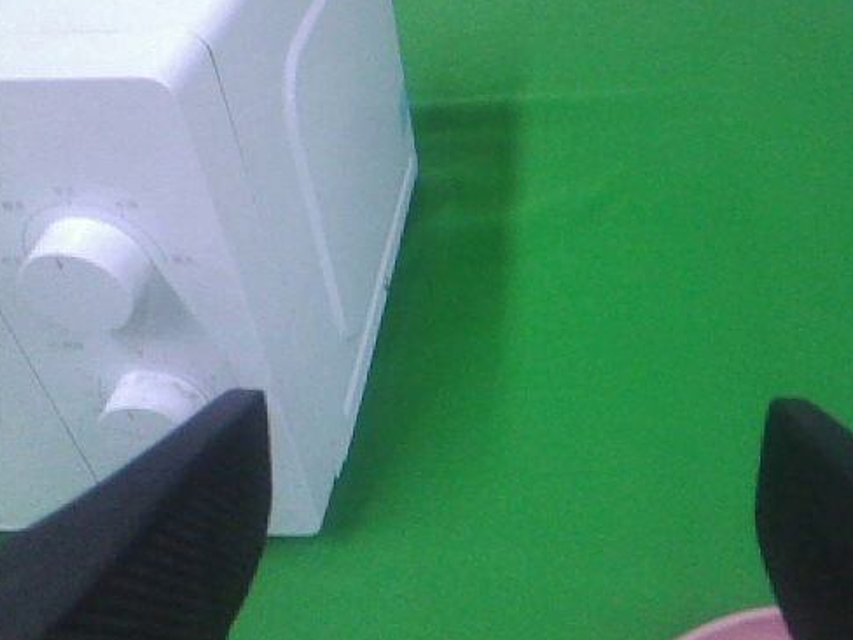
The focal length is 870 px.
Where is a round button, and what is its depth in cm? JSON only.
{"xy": [86, 270], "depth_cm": 28.2}
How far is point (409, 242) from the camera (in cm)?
57.0
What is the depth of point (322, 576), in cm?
39.5
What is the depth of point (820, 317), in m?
0.502
